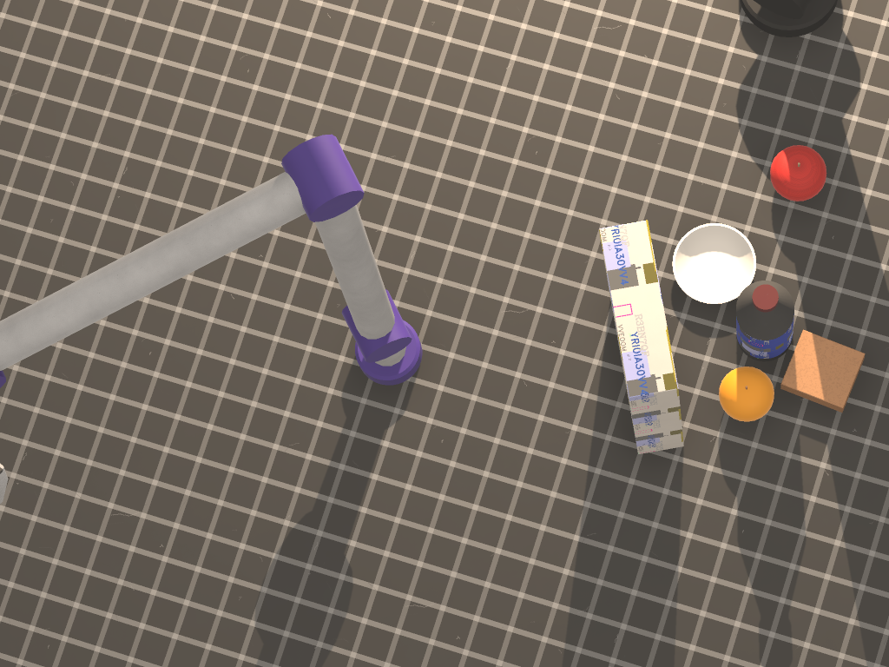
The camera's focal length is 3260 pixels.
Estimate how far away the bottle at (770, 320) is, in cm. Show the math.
True size: about 6.5 cm
Endpoints: (736, 320), (793, 320)
Apparent size = 793 - 736 = 57 px
Distance from the camera = focal length * true size / apparent size = 3260 * 6.5 / 57 = 371.8 cm
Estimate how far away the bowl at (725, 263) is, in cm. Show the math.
True size: about 9.9 cm
Endpoints: (673, 263), (755, 263)
Apparent size = 755 - 673 = 82 px
Distance from the camera = focal length * true size / apparent size = 3260 * 9.9 / 82 = 393.6 cm
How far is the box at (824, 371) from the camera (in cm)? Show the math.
True size: about 7.9 cm
Endpoints: (791, 358), (854, 383)
Apparent size = sqrt((854 - 791)^2 + (383 - 358)^2) = 68 px
Distance from the camera = focal length * true size / apparent size = 3260 * 7.9 / 68 = 378.7 cm
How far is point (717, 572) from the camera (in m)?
3.858
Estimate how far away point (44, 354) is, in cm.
399.4
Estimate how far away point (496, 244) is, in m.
3.975
